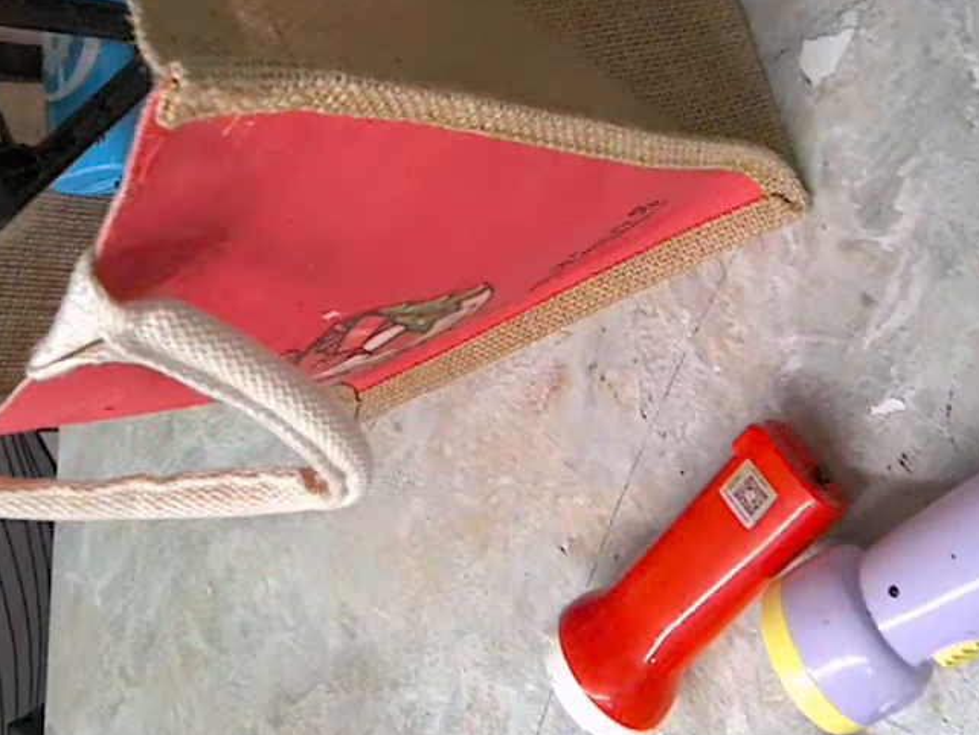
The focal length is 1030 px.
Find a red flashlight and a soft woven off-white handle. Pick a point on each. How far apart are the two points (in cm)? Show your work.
Red flashlight: at (629, 636), depth ≈ 35.2 cm
Soft woven off-white handle: at (171, 337), depth ≈ 23.3 cm
Offset across the image ≈ 16.3 cm
Depth offset = 35.2 − 23.3 = 11.9 cm
Straight-line distance = √(offset across the image² + depth offset²) = √(16.3² + 11.9²) = 20.2 cm
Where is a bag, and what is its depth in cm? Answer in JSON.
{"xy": [456, 128], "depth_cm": 25.7}
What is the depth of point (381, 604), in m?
0.484
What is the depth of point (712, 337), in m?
0.378
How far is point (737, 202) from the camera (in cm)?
36.3
